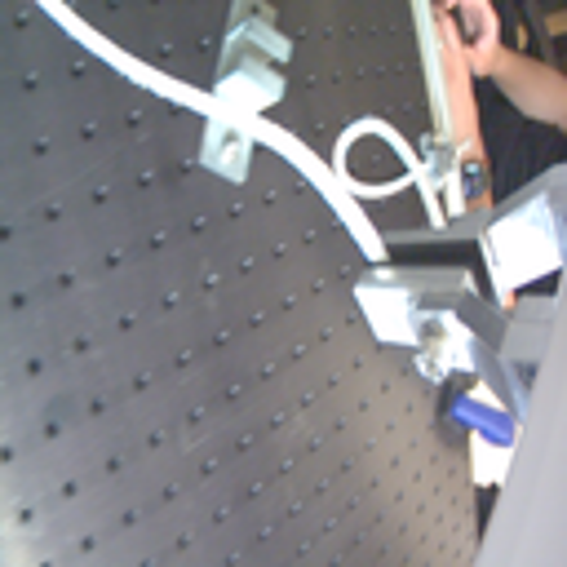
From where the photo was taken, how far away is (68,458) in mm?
208

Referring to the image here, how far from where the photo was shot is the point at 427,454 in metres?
0.377

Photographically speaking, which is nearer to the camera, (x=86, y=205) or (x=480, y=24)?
(x=86, y=205)

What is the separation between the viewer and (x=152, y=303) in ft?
0.770

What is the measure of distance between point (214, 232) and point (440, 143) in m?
0.212

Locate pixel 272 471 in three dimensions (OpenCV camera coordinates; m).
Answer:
(-0.005, 0.085, 0.281)

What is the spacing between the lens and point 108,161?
220mm

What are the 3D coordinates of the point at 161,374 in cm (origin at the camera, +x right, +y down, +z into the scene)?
(-6.2, 3.4, 23.8)

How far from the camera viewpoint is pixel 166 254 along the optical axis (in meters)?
0.239

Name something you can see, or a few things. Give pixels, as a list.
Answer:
- cable [316, 174]

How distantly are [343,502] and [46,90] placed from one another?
268mm

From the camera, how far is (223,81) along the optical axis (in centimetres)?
24.6

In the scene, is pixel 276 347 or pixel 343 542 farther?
pixel 343 542

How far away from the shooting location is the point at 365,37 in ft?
1.075

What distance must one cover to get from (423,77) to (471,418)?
0.714ft

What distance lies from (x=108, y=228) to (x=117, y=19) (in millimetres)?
82

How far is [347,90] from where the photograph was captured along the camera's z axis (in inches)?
12.45
